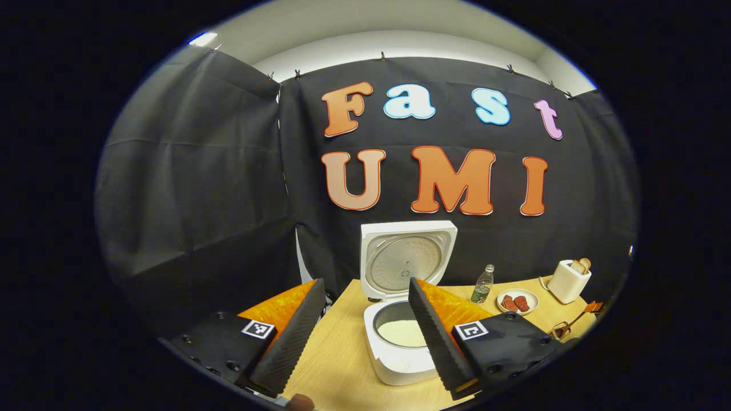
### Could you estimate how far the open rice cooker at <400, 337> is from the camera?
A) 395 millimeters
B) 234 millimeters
A

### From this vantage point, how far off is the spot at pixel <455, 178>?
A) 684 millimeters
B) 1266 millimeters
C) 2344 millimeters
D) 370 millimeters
A

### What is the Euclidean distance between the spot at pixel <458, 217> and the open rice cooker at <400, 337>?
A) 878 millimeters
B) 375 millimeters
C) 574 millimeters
C

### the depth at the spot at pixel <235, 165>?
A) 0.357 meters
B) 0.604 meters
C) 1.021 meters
B

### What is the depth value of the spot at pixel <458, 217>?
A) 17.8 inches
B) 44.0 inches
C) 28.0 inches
C

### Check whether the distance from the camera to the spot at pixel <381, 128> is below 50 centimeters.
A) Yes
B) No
B

